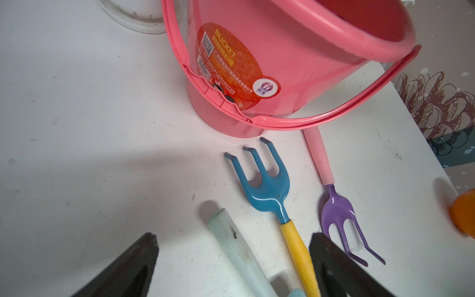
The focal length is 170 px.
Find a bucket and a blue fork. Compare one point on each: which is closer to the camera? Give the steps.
Bucket: at (268, 53), depth: about 11.4 cm
Blue fork: at (266, 197), depth: about 21.1 cm
Compare the depths: 11.4 < 21.1
Answer: bucket
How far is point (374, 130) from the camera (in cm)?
40.1
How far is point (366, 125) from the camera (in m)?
0.397
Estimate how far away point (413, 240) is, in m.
0.313
